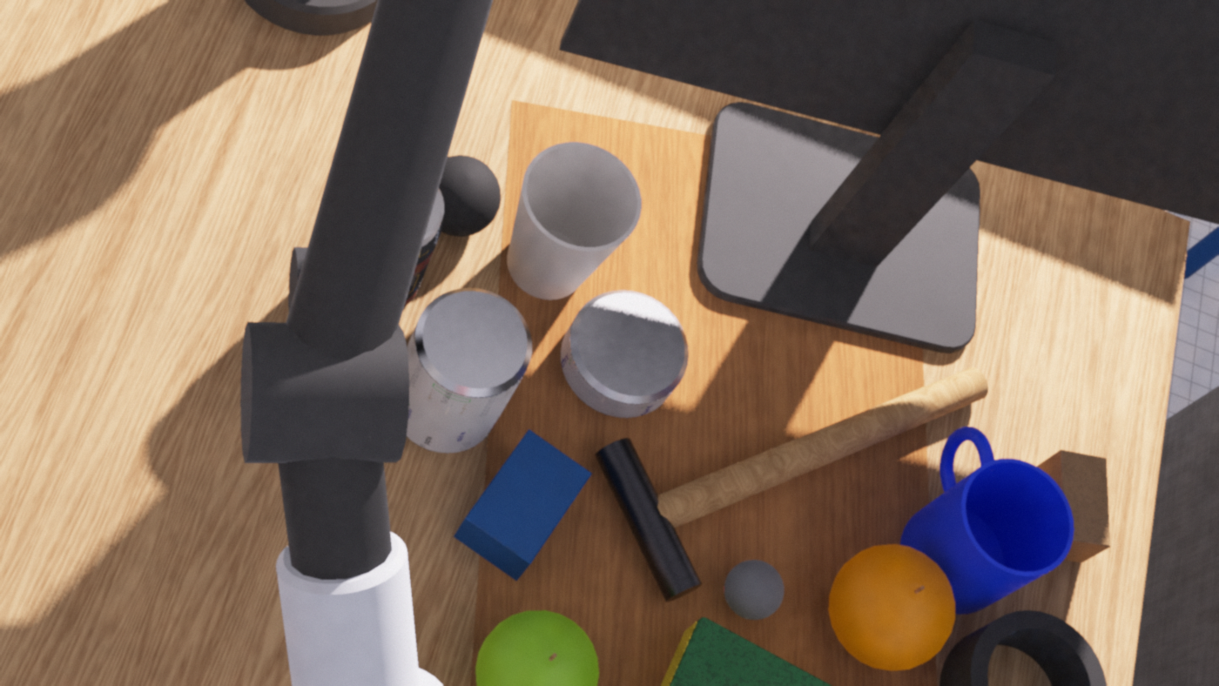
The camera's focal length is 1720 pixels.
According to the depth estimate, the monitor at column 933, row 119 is 111.2 cm from the camera.
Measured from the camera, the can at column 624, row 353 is 117.7 cm away.
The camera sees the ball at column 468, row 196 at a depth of 117.2 cm.
